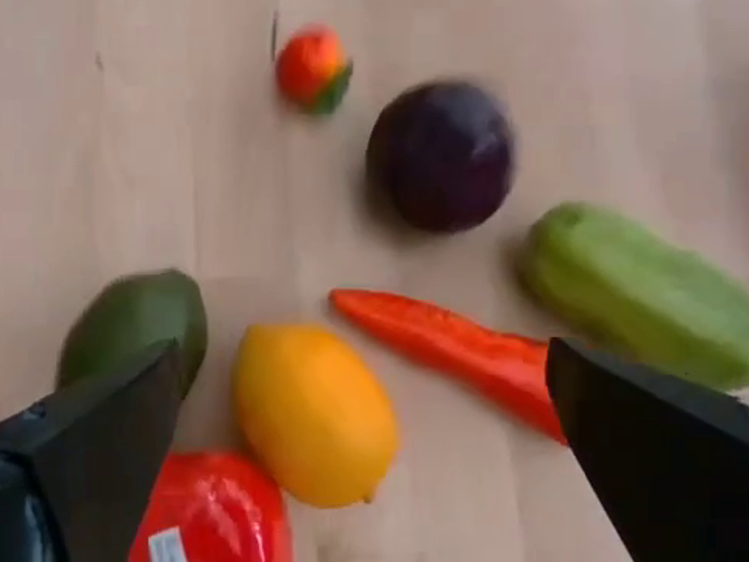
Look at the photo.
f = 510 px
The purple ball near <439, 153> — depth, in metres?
~0.196 metres
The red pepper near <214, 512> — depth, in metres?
~0.168 metres
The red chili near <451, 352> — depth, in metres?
~0.214 metres
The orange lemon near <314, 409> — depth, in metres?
~0.178 metres
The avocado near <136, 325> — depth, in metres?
~0.181 metres
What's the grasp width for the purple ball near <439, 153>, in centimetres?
~5.9 centimetres
